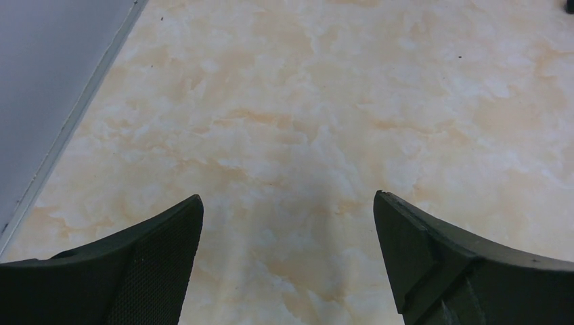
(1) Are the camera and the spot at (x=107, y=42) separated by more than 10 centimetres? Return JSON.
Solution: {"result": true}
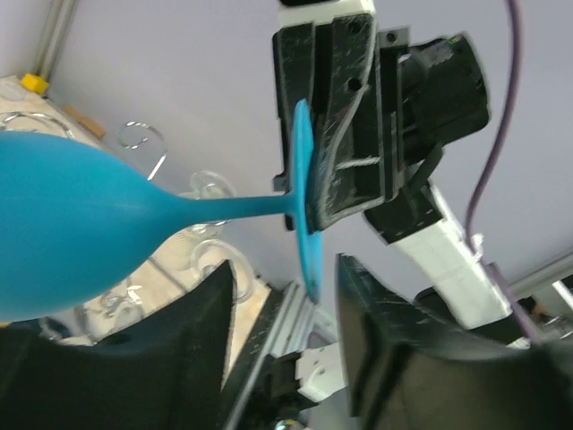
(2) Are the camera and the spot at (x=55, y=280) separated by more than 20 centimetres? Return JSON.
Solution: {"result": false}
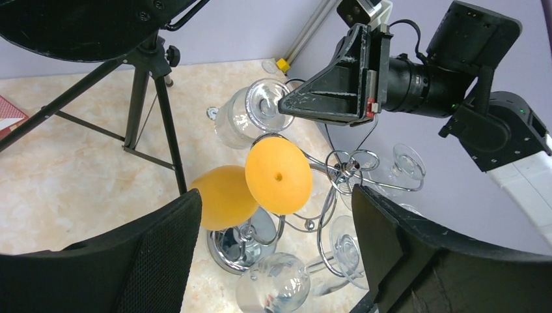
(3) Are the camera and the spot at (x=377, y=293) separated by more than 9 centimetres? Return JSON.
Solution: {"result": true}
